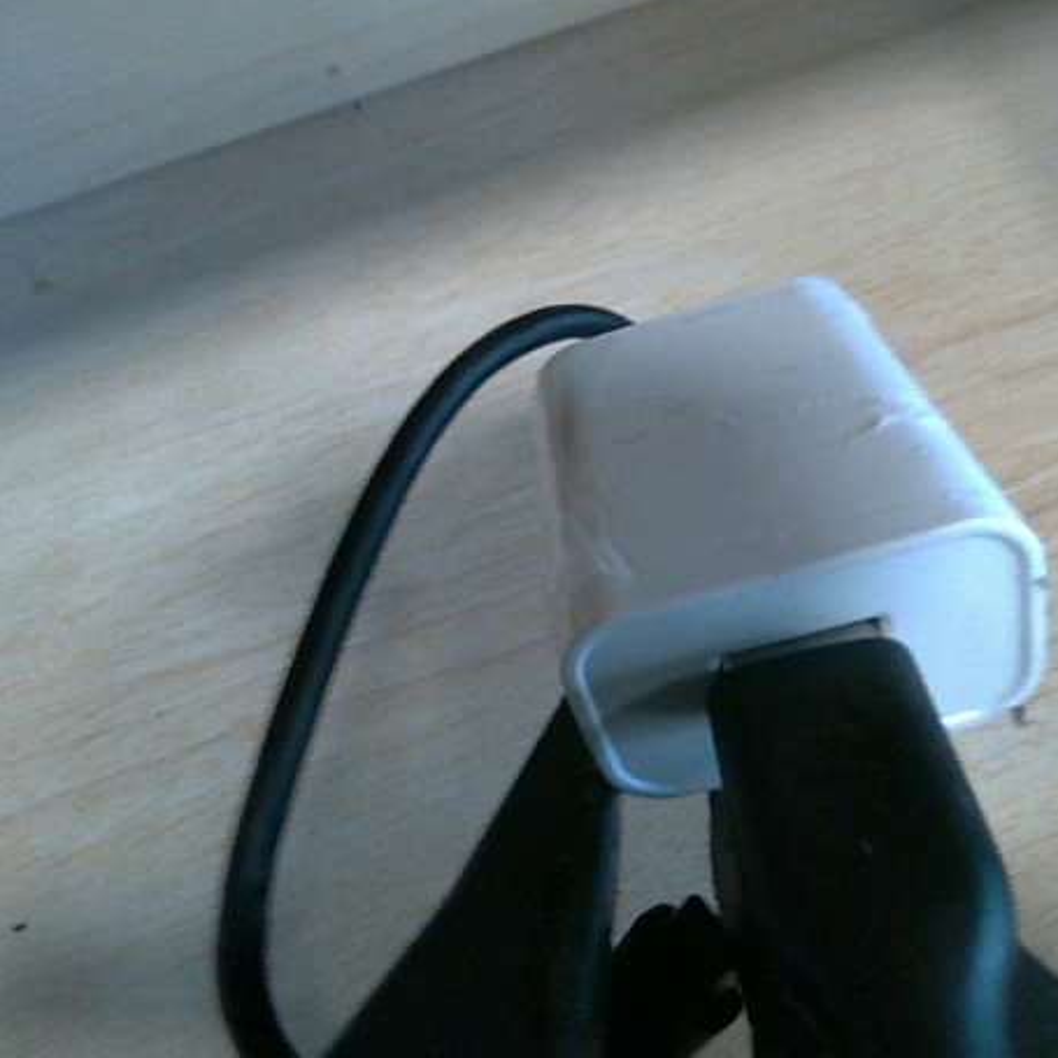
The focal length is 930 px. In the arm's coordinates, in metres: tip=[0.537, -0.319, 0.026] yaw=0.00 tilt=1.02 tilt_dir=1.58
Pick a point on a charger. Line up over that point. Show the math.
Charger: at (766, 477)
Going straight down, the gripper lands at: (636, 708)
Gap right in the picture ~ 0.008 m
Gap up in the picture ~ 0.011 m
Picture right, in the arm's axes = (cos(yaw), sin(yaw)) = (cos(0.00), sin(0.00)) = (1.000, 0.000)
Picture up, in the arm's axes = (-sin(yaw), cos(yaw)) = (0.000, 1.000)
Move = gap right * picture right + gap up * picture up = 0.008 * (1.000, 0.000) + 0.011 * (0.000, 1.000) = (0.008, 0.011) m
Target = tip + move = (0.537, -0.319) + (0.008, 0.011) = (0.545, -0.308) m
Length of the move = sqrt(0.008**2 + 0.011**2) = 0.014 m
Lined up to begin with (within 0.02 m)? 0.014 < 0.02, so yes
